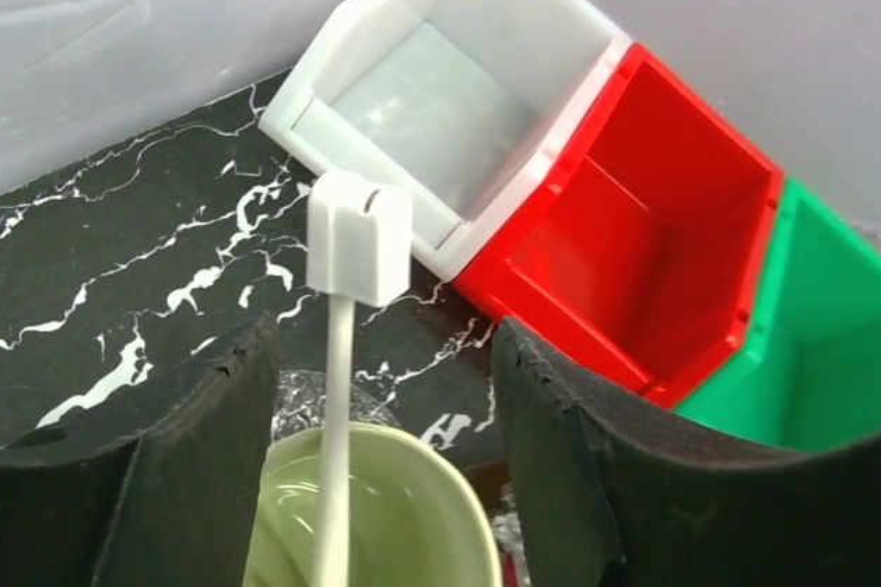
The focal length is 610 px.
Is the pale green mug at <423, 541> left or right of the gripper, and by how much, in mm?

12 millimetres right

Tell me which way, left or right, the TCP should go for the green bin at <825, 378>.

right

What is the depth gap between the gripper fingertips and the green bin at <825, 378>, along the approach direction only, in mm?

98 millimetres

